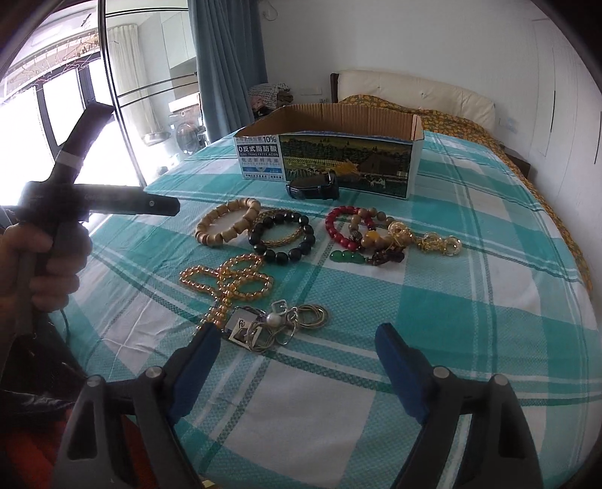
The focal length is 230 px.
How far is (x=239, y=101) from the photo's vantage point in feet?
5.284

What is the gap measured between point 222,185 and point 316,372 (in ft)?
1.123

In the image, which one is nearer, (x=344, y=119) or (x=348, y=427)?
(x=348, y=427)

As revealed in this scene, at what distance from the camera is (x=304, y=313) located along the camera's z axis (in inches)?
7.20

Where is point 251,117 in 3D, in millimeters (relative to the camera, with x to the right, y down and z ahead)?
(-417, -1333, 1834)

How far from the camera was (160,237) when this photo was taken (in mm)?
287

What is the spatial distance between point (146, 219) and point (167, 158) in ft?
9.423

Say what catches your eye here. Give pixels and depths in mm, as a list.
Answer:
- cardboard box [331, 156]: 291 mm

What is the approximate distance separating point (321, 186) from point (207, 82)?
6.024ft

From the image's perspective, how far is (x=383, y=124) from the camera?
38.3cm

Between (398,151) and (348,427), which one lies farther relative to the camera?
(398,151)

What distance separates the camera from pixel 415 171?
27.1cm

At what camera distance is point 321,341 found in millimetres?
165

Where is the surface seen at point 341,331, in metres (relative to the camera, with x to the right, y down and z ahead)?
(0.034, 0.054, 0.168)

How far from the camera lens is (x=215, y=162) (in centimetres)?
47.7

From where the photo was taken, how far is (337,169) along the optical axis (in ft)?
0.990

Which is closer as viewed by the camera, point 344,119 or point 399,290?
point 399,290

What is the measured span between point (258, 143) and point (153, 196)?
20.6 cm
